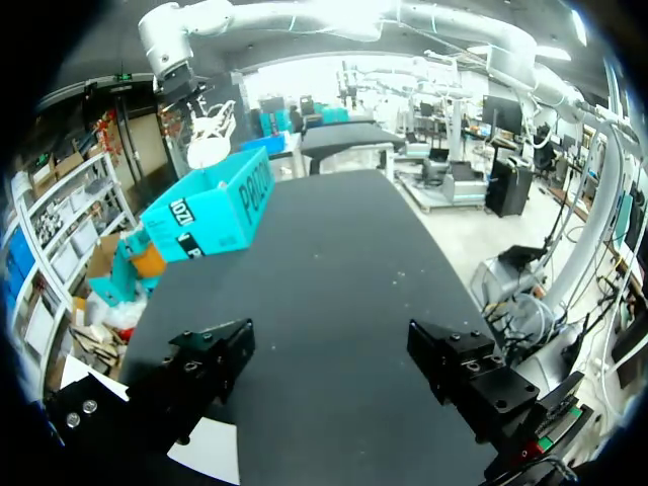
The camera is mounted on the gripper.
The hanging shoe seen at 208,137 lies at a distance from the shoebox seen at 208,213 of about 7 inches.
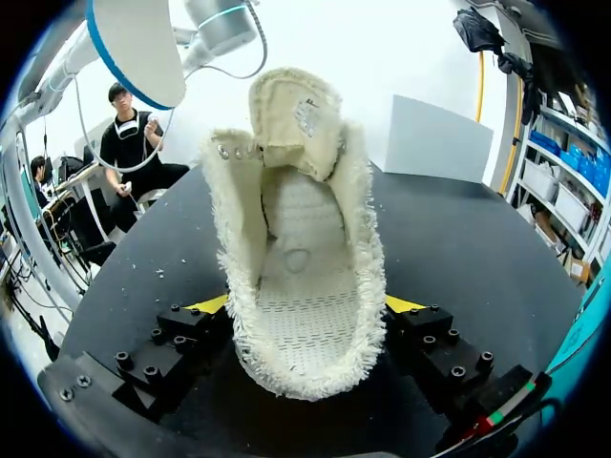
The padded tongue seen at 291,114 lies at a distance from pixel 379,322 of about 6 inches.
